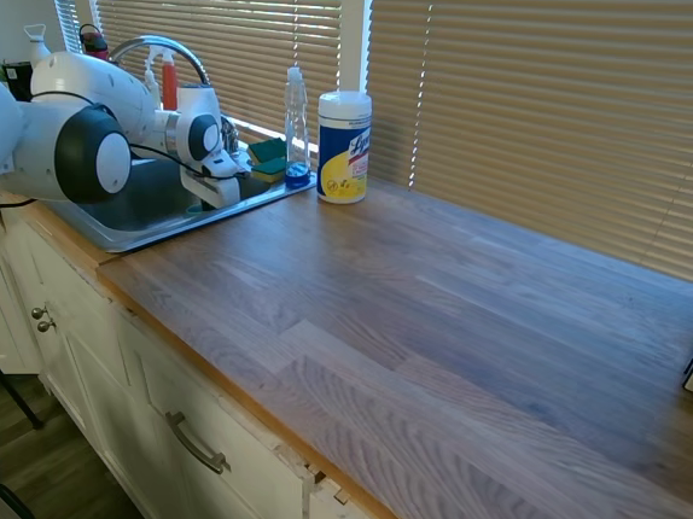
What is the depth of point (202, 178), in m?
1.030
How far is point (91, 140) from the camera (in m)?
0.504
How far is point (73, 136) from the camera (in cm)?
49.7
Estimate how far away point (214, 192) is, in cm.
102.8
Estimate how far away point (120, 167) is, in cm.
54.0
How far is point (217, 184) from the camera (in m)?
0.987
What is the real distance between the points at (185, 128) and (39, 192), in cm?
38.9
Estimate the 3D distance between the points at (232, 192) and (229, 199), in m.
0.016
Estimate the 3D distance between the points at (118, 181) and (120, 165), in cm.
2.0
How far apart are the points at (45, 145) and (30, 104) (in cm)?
6.6
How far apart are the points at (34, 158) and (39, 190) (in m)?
0.039
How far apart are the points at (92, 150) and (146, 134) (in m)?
0.212
